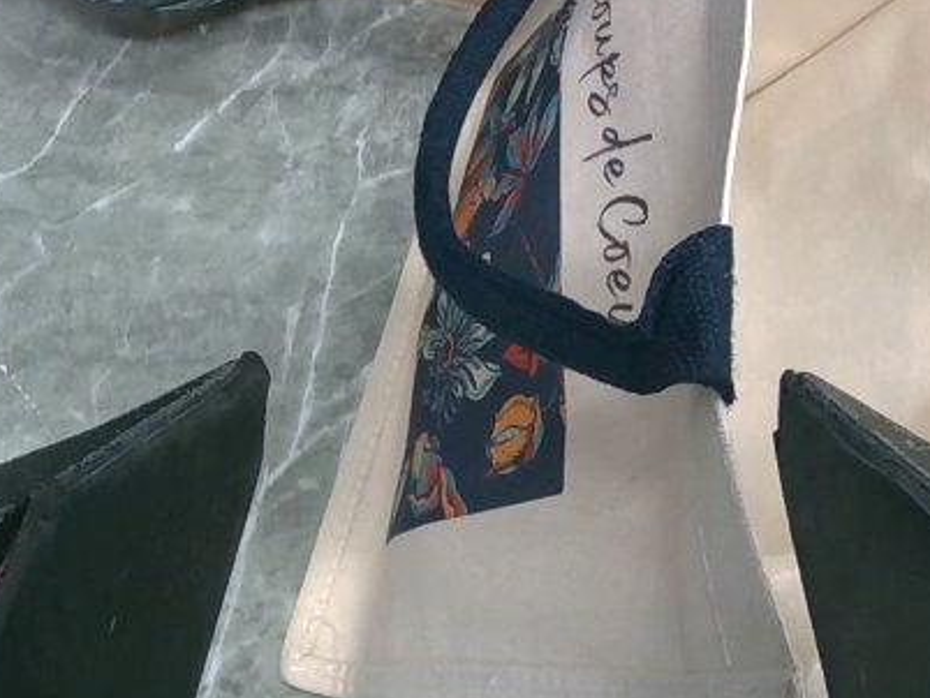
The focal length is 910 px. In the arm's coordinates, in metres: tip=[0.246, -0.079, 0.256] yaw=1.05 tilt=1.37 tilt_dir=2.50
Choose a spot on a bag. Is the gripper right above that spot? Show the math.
Bag: pixel (817, 52)
Where the gripper would land: (208, 572)
Offset right in the picture ≈ 0.217 m
Offset up in the picture ≈ 0.248 m
Picture right, in the arm's axes = (cos(yaw), sin(yaw)) = (cos(1.05), sin(1.05)) = (0.498, 0.867)
Picture up, in the arm's axes = (-sin(yaw), cos(yaw)) = (-0.867, 0.498)
Move = offset right × picture right + offset up × picture up = 0.217 × (0.498, 0.867) + 0.248 × (-0.867, 0.498) = (-0.107, 0.312) m
Goal = tip + move = (0.246, -0.079) + (-0.107, 0.312) = (0.139, 0.233) m
Distance to move = √((-0.107)² + 0.312²) = 0.330 m
Lined up (within 0.02 m)? 0.330 ≥ 0.02, so no
